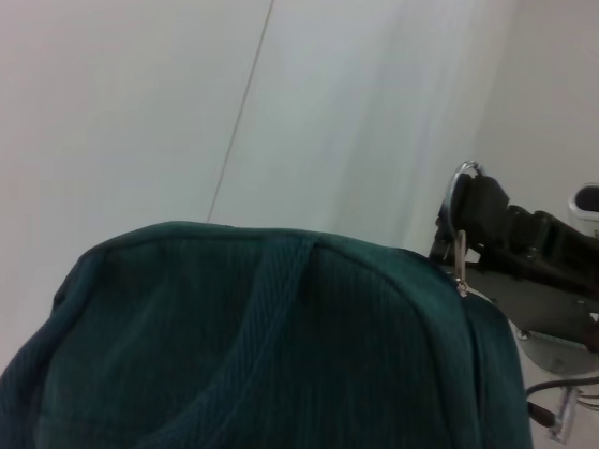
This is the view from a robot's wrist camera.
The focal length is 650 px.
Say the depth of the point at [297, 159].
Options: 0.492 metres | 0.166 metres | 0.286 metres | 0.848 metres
0.848 metres
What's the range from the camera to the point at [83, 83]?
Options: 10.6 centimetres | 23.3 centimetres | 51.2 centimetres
51.2 centimetres
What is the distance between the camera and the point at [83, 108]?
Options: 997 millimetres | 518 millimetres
518 millimetres
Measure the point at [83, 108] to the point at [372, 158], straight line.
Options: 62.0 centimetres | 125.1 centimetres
62.0 centimetres
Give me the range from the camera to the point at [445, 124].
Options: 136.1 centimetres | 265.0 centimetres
136.1 centimetres
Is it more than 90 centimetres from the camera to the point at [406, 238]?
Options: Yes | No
Yes
